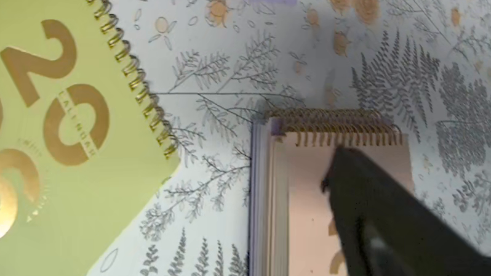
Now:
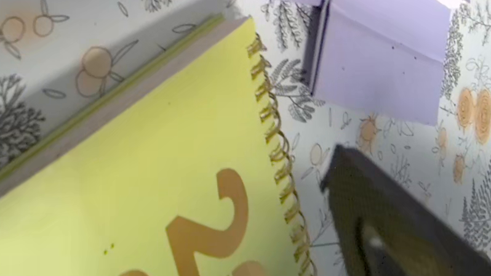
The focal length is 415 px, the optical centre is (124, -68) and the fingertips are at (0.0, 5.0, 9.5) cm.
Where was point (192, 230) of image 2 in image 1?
[24, 57]
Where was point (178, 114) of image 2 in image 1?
out of view
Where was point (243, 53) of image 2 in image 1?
out of view
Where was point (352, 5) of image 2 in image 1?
out of view
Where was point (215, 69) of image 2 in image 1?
out of view
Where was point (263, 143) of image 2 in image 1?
[86, 5]
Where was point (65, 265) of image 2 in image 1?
out of view
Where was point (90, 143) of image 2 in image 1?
out of view
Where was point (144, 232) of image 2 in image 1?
out of view
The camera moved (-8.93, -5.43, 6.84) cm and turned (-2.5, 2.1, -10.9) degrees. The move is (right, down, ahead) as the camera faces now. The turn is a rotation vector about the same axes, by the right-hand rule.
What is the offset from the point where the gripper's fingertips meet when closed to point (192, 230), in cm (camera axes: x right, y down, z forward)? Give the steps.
Match in image 1: (24, 57)
Lens distortion: small
Corrected for the turn = (24, 57) rotated by (2.5, -2.1, 10.9) degrees = (-11, 16)
Shift in y = 16 - 230 = -214 px
Pixels from centre = 16 - (-68) = 84 px
Depth = (focal length × move down - pixels from centre × move ahead) / shift = (415 × (-5.43) - 84 × 6.84) / (-214) = (-2253.45 - 574.56) / (-214) = -2828.01 / (-214) = 13.2 cm
Right of the camera ≈ 2.2 cm
Down from the camera ≈ 8.9 cm
From the fingertips = (right, down, depth) - fingertips = (2.2, 8.9, 13.2) - (0.0, 5.0, 9.5) = (2.2, 3.9, 3.7) cm
Between the fingers? no
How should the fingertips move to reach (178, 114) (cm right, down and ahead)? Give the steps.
Match in image 1: out of view, so can't triangulate
Depth ≈ 13.6 cm
Right of the camera ≈ 1.8 cm
Down from the camera ≈ 5.6 cm
From the fingertips = (right, down, depth) - fingertips = (1.8, 5.6, 13.6) - (0.0, 5.0, 9.5) = (1.8, 0.6, 4.1) cm
Between the fingers? no
